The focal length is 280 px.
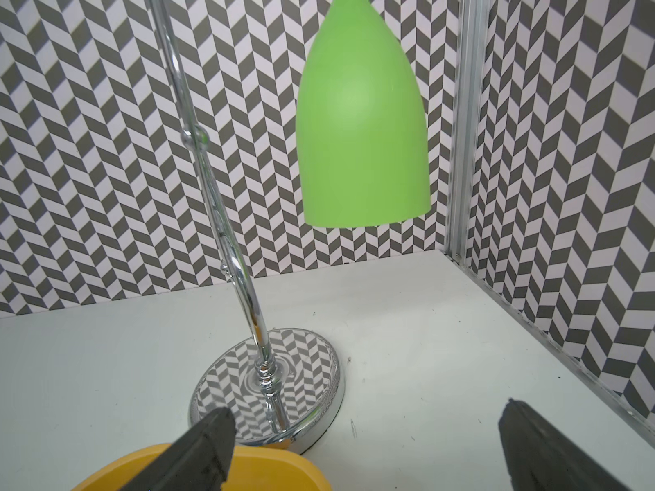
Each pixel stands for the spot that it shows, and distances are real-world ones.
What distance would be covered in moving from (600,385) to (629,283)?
0.370 ft

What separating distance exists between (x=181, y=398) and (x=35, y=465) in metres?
0.108

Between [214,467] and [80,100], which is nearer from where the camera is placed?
[214,467]

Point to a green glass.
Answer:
(361,127)

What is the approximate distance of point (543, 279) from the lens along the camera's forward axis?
0.353 m

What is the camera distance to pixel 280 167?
1.543 ft

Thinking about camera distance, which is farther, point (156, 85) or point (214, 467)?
point (156, 85)

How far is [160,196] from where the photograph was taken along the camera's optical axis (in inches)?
18.62

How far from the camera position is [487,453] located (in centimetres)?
19.3

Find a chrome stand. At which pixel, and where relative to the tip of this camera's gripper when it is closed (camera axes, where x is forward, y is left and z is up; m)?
[301, 374], offset (0.166, 0.031, -0.061)

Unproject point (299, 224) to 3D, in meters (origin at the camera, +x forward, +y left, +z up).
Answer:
(0.507, 0.047, 0.035)

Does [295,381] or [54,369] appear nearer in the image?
[295,381]

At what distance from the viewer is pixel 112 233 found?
0.486 m

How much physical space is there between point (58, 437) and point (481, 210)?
601mm

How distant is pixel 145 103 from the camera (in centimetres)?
42.8

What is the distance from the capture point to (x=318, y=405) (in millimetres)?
229

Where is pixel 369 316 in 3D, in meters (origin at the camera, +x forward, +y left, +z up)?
(0.360, -0.058, -0.089)

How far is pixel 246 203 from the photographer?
1.594ft

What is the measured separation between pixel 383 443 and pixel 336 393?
5.5cm
